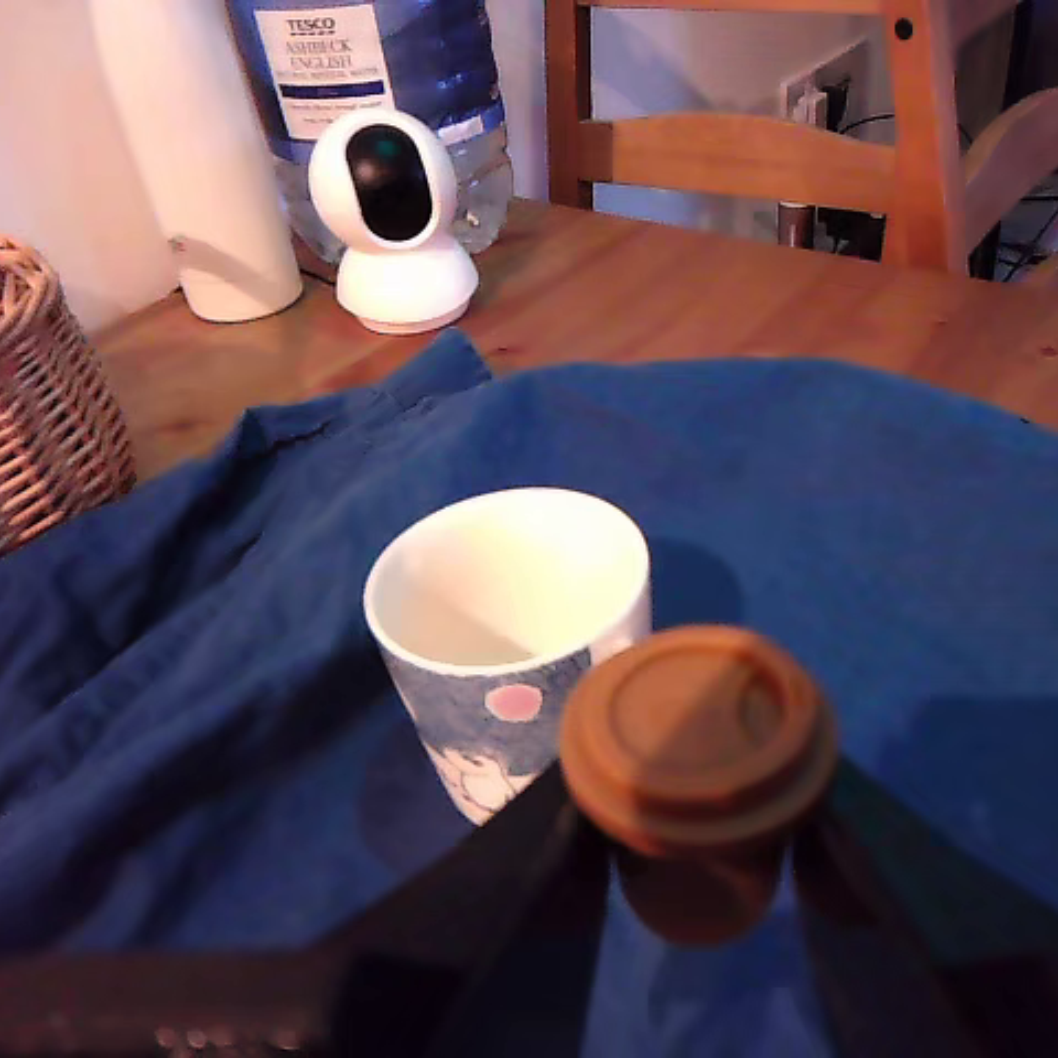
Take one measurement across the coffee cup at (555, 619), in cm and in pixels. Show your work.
Physical size ≈ 7.6 cm
Endpoints: (402, 696), (648, 573)
Apparent size = √((648 − 402)² + (696 − 573)²) = 275 px
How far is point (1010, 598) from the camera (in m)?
0.358
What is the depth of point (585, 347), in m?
0.561
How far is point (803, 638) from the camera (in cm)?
35.8
